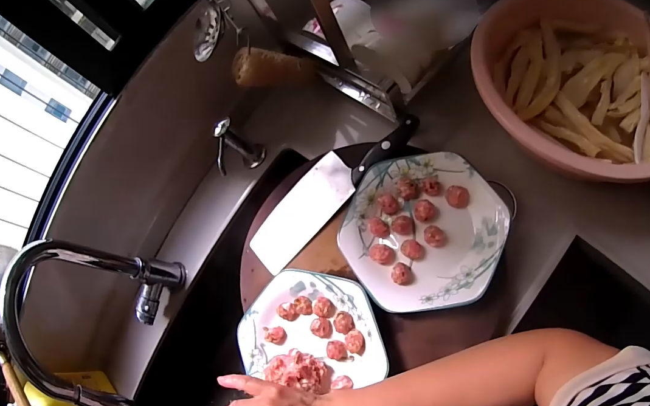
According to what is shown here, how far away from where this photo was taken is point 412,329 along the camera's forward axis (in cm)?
43.3

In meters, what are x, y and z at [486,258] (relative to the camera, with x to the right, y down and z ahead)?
(0.191, 0.063, 0.410)

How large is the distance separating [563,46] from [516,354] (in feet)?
1.54

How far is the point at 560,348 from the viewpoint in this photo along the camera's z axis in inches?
9.85

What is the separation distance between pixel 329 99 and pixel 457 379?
1.632ft

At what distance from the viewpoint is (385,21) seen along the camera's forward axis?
538mm

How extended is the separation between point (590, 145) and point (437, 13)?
30.1cm

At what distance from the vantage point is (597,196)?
0.42 m

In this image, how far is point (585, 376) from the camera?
189 millimetres

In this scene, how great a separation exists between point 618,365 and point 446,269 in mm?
266

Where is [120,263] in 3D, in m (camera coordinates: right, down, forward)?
(-0.386, 0.091, 0.617)

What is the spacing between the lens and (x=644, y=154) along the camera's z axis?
1.192 ft

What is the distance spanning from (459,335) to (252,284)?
300 mm

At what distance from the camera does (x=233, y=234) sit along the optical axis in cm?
66.0

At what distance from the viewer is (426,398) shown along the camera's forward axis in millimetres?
280

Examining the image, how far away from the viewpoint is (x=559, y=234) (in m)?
0.44

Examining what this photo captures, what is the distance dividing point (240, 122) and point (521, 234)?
50.0 centimetres

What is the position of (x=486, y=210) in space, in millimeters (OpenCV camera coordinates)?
(197, 6, 431)
